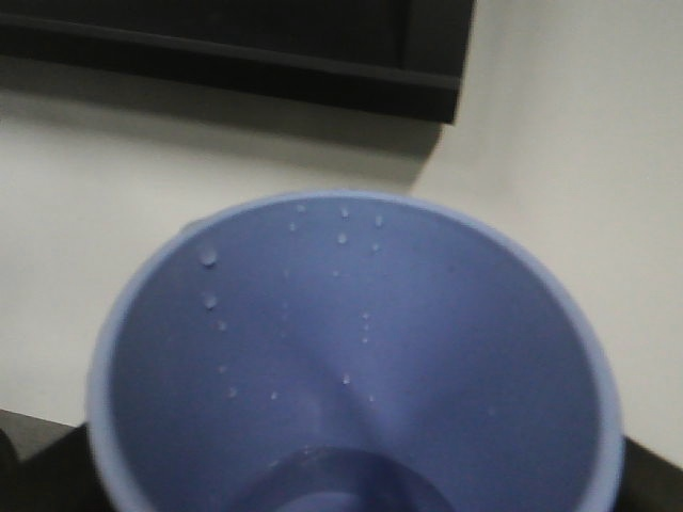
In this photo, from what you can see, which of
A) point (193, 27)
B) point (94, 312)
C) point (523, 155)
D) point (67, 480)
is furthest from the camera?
point (94, 312)

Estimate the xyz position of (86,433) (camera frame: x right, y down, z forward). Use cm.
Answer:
(-3.8, 2.8, 7.9)

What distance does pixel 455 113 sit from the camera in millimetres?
304

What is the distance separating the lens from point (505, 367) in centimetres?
10.5

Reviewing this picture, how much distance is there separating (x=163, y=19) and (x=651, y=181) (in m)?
0.337

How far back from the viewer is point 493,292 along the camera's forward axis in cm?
10.8

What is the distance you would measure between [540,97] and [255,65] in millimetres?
191

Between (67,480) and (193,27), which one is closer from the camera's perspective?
(67,480)

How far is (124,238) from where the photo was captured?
427 mm

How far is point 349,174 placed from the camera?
0.389m

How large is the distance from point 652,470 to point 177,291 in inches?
3.34

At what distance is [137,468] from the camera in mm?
81

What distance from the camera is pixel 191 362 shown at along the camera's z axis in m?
0.110

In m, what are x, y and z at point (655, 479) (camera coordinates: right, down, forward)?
(0.044, 0.033, 0.073)

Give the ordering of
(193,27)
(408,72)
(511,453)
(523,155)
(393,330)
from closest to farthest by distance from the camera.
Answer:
(511,453) → (393,330) → (408,72) → (193,27) → (523,155)

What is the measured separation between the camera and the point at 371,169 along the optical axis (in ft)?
1.266

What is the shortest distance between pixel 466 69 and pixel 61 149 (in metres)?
0.314

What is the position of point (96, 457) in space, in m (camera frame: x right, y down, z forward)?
(-0.034, 0.030, 0.073)

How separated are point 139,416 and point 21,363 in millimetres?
461

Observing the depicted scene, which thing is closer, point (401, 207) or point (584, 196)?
point (401, 207)

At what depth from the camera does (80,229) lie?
430mm

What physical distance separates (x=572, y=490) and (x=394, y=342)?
5.8cm

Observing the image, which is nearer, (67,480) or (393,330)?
(67,480)
